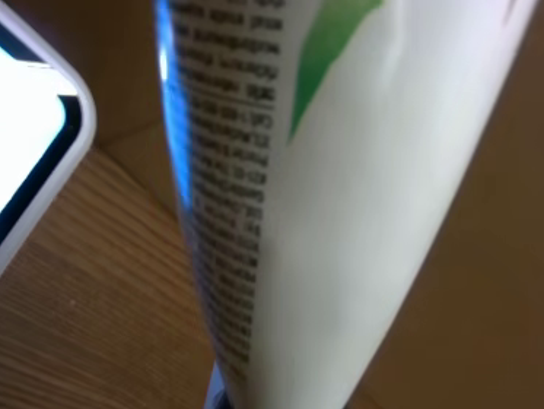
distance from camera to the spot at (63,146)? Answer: 7.1 inches
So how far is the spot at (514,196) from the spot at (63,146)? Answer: 9.5 inches
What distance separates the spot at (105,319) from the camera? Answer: 10.7 inches
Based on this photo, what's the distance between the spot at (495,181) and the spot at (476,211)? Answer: 1.1 inches
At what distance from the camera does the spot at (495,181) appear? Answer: 10.6 inches
